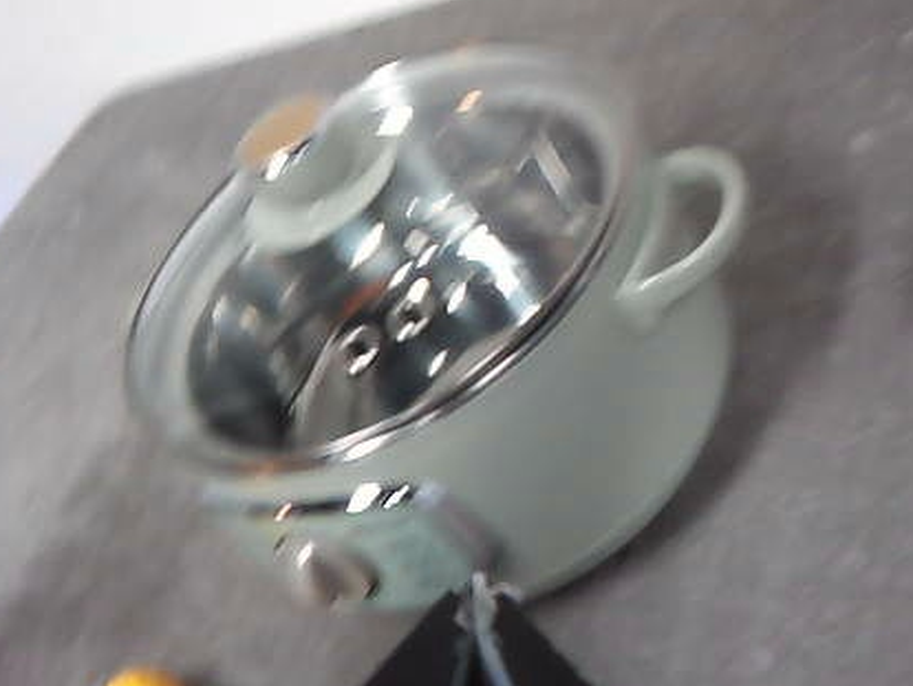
is the pot @ (431, 347) too far away for the fingertips if they can only reach 200 millimeters? True or false?
true
Image-space vertical direction needed to move the lid onto the pot @ (431, 347): up or down?
down
Can you say whether moving the gripper left would take it toward the lid? True or false?
true
